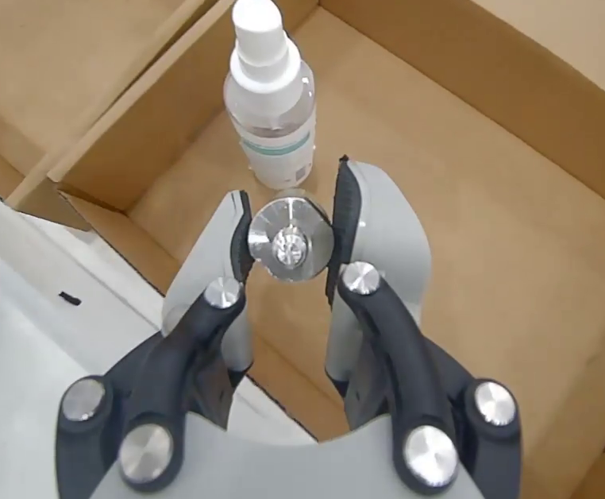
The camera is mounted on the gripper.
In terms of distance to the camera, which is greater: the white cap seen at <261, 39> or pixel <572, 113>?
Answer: pixel <572, 113>
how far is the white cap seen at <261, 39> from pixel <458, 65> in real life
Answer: 162 mm
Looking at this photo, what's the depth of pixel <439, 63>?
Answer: 228 mm
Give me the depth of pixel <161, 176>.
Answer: 240 mm
